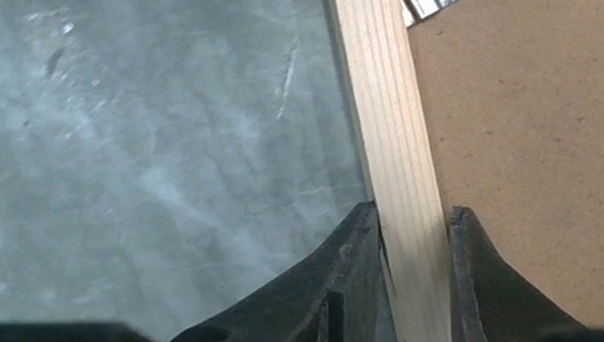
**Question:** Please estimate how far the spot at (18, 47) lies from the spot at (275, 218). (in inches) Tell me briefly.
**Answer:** 2.8 in

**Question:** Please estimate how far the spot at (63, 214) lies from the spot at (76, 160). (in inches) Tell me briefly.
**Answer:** 0.5 in

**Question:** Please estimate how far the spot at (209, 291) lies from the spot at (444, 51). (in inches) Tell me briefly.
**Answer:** 3.2 in

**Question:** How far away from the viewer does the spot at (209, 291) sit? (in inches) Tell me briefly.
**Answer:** Somewhere near 6.5 in.

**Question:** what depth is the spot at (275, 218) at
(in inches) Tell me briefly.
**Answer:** The camera is 6.4 in from the spot at (275, 218).

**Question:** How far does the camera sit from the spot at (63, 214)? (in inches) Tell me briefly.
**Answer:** I'd say 6.4 in.

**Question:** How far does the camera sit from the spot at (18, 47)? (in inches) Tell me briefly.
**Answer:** I'd say 6.3 in.

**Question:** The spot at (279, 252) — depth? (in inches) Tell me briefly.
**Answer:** It's about 6.5 in away.

